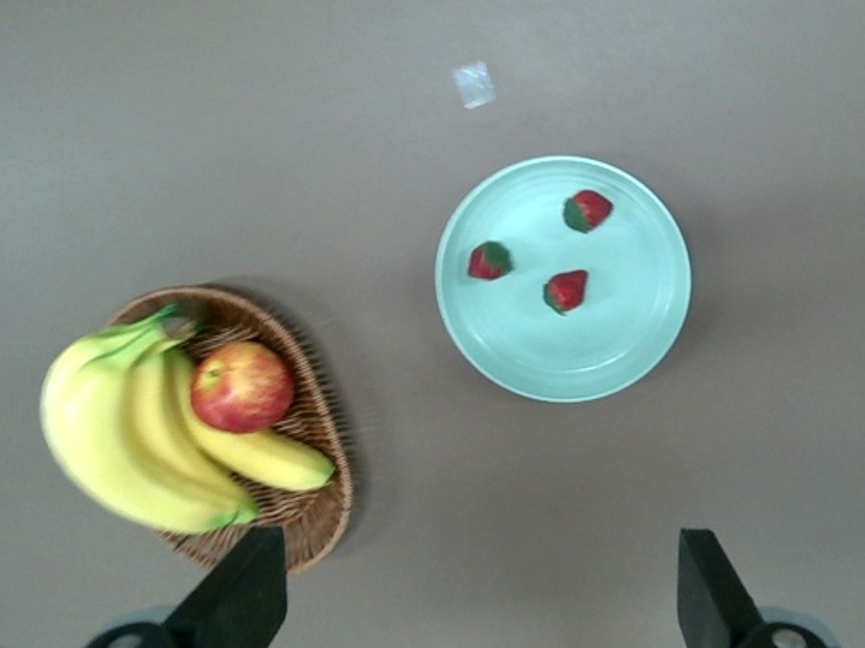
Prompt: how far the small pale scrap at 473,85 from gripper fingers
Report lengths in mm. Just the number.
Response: 416

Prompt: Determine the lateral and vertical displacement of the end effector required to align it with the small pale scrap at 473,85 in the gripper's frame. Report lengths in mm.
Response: 31 left, 190 up

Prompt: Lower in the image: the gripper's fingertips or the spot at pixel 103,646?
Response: the spot at pixel 103,646

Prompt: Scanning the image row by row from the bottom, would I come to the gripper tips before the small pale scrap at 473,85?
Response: yes

